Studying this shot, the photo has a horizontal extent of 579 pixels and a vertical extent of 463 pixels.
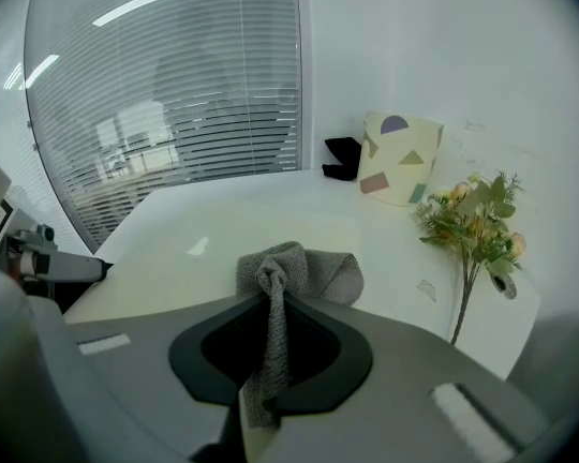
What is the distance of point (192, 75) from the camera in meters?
0.280

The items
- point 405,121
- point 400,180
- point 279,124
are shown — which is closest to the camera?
point 405,121

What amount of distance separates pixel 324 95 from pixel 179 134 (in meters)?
0.442

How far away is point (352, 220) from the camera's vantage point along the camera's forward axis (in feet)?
0.939

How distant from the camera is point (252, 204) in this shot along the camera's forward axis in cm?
33.6

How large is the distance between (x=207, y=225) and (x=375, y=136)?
37.8cm

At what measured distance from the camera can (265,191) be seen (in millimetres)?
382

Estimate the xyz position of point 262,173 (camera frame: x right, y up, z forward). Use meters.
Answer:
(-0.091, 0.196, 0.514)

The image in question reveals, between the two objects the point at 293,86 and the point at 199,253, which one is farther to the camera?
the point at 293,86

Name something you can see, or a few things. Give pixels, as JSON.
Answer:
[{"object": "cloth", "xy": [299, 270]}]

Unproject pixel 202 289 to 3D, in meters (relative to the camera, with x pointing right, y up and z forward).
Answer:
(-0.107, -0.074, 0.180)

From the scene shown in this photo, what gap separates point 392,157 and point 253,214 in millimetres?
298

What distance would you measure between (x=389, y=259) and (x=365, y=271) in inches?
1.88

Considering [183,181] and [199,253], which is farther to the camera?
[183,181]

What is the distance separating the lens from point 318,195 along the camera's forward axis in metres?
0.359

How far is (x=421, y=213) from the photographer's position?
0.258m

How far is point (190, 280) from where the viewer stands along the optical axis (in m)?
0.189

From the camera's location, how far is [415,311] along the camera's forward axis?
151 millimetres
